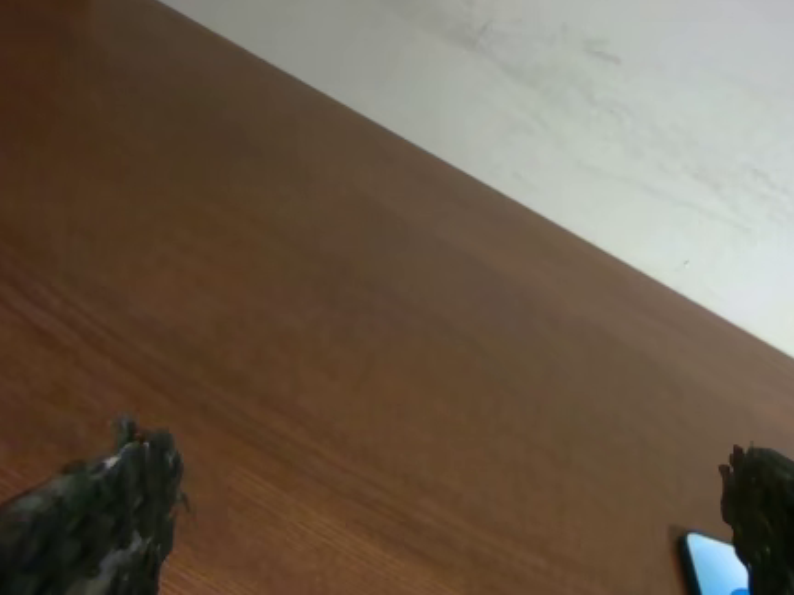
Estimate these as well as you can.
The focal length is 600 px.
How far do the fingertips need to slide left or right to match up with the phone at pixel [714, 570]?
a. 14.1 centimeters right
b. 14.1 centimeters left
a.
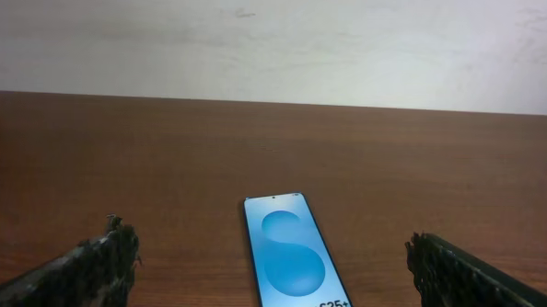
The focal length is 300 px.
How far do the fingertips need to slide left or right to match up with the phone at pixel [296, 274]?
1.5 centimeters right
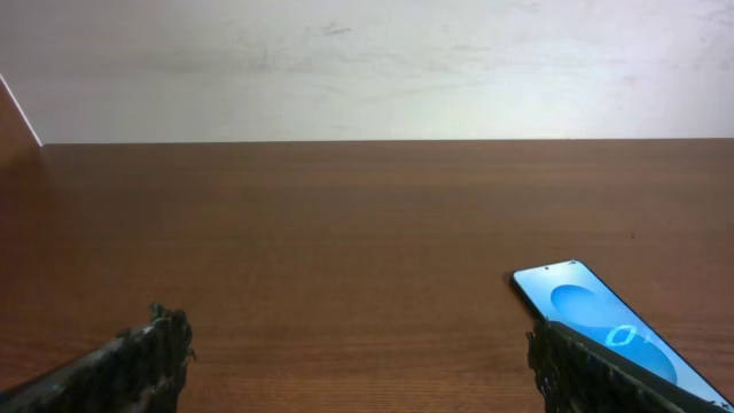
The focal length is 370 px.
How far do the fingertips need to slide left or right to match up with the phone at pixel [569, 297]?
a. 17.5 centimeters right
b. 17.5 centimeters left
a.
